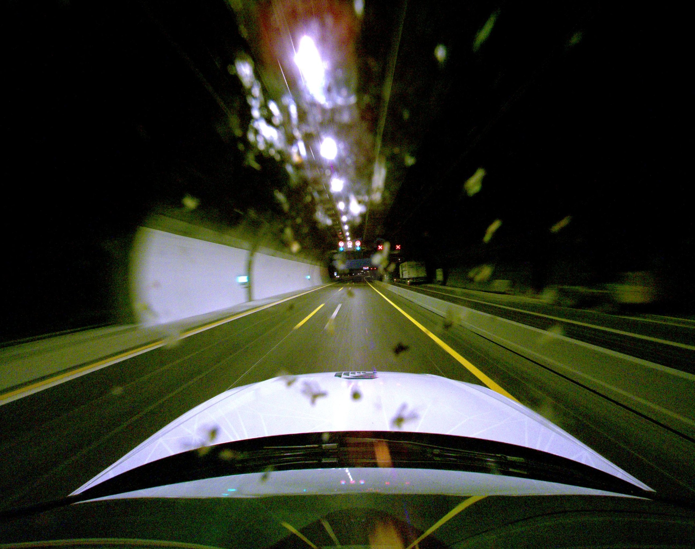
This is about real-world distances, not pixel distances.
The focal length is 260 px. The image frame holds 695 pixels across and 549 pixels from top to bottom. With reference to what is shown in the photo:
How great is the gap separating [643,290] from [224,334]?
1222 cm

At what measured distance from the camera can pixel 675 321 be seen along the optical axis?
23.4ft

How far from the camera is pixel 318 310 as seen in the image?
37.5 ft

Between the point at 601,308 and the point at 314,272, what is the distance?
33.1m

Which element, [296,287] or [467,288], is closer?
[467,288]

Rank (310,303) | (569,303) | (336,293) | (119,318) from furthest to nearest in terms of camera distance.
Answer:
(336,293), (310,303), (569,303), (119,318)

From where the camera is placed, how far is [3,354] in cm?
478

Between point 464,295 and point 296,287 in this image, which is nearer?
point 464,295

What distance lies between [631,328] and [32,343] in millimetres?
14244

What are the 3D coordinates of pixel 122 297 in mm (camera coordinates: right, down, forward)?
(-6906, 735, 7813)

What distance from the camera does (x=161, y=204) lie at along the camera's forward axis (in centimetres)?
794

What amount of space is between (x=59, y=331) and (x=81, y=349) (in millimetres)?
2166

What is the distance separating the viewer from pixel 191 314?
9.79 meters

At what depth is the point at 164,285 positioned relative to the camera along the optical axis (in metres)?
8.75

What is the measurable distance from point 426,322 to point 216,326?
649 centimetres

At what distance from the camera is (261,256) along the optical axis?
17380 mm

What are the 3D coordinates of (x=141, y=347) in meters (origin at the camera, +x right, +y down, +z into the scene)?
(-4.54, 1.60, 5.62)

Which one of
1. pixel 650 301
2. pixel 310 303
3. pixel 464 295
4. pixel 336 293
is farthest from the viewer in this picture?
pixel 336 293

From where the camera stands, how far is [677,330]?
624cm

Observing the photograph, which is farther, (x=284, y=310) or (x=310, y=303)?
(x=310, y=303)

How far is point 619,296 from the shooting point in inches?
332

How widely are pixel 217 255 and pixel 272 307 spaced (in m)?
3.43

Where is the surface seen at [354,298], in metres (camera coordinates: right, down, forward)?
(0.15, 1.63, 16.67)
